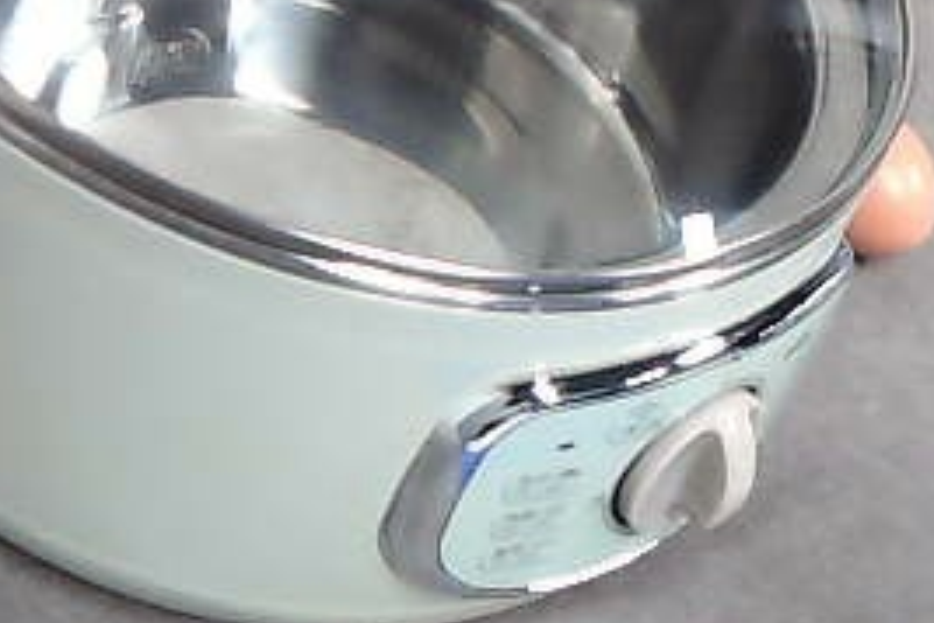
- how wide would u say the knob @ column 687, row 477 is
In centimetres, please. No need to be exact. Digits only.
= 3
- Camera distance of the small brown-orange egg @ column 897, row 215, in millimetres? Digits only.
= 526
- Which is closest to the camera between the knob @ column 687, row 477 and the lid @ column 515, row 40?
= knob
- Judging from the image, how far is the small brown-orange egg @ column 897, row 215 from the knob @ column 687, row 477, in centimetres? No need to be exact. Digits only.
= 23
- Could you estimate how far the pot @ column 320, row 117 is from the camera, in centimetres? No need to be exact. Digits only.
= 46
